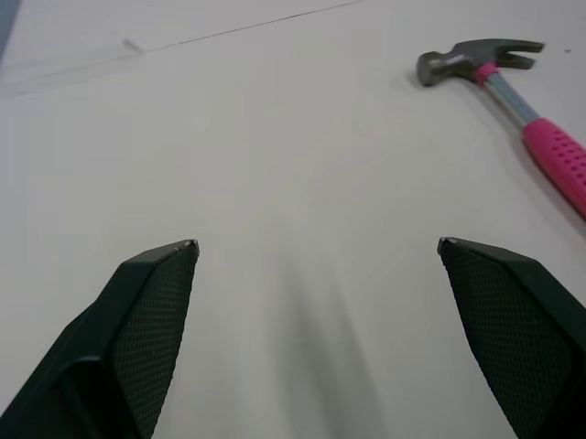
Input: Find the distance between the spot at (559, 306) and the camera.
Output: I'd estimate 62mm.
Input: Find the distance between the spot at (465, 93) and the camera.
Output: I'd estimate 226mm.
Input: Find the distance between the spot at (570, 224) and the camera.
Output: I'd estimate 167mm.
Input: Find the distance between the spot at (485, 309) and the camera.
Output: I'd estimate 79mm.
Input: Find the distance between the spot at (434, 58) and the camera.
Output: I'd estimate 231mm.
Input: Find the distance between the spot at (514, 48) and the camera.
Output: I'd estimate 227mm.
